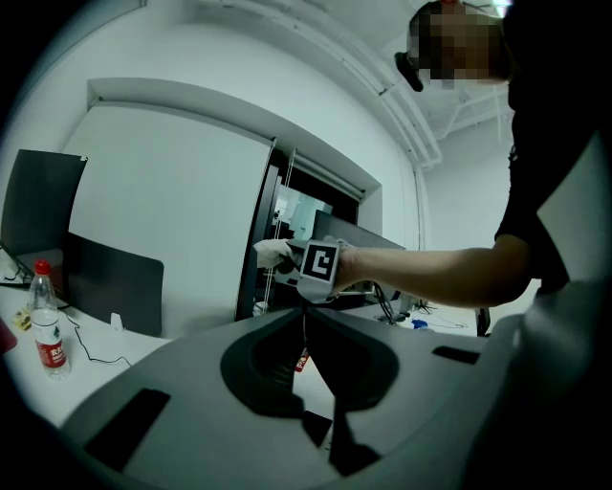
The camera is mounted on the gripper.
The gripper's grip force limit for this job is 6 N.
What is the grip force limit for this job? The grip force limit is 6 N.
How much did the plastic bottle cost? The photo can't show what the bottle cost, so I can't tell.
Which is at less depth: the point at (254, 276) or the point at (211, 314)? the point at (211, 314)
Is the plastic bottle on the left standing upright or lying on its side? The bottle is standing upright.
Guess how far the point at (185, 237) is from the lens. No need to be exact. 50 cm
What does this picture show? A wide-angle view from a gripper shows a person in dark clothing reaching out an arm near a square black-and-white marker, in a white room with a bottle and dark screens on a table at the left.
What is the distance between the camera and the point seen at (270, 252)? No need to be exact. 29 cm
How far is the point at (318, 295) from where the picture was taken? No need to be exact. 19 cm
